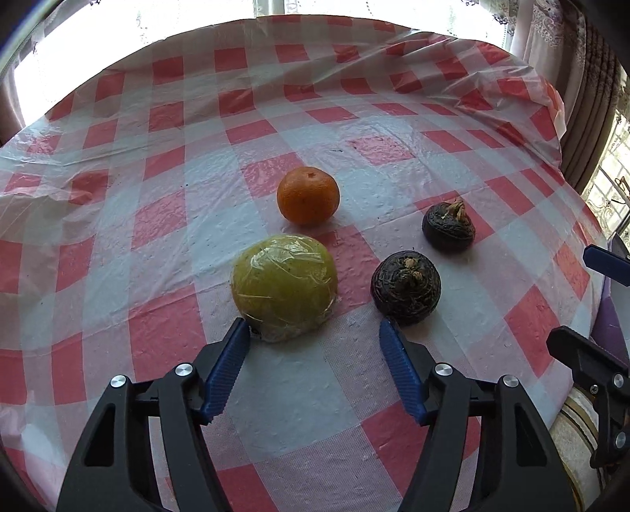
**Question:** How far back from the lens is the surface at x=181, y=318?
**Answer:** 13cm or so.

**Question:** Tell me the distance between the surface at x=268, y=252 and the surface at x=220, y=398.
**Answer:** Roughly 7cm.

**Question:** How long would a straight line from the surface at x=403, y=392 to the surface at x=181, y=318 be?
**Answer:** About 13cm.

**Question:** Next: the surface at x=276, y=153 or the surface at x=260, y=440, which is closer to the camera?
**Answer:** The surface at x=260, y=440.

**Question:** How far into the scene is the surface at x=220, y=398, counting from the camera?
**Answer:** Its depth is about 7cm.

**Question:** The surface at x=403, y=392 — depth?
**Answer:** Depth: 8cm.

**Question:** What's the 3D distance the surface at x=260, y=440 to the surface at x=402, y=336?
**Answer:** Around 8cm.

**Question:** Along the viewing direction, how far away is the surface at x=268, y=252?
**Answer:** Close to 12cm.

